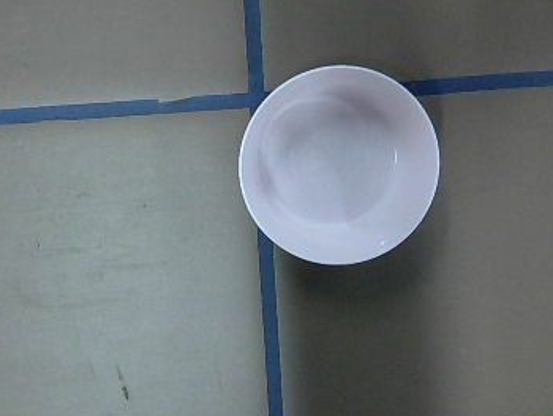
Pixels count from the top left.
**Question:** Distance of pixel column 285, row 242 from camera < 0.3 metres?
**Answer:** No

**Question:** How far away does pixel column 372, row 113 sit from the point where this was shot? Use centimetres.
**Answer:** ~46.2 centimetres

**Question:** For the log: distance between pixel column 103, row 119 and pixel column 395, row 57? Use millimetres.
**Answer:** ~192 millimetres

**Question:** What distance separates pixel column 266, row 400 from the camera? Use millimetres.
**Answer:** ~507 millimetres

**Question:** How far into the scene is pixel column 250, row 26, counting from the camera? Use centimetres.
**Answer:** ~46.1 centimetres

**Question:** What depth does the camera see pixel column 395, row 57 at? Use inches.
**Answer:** ~18.5 inches

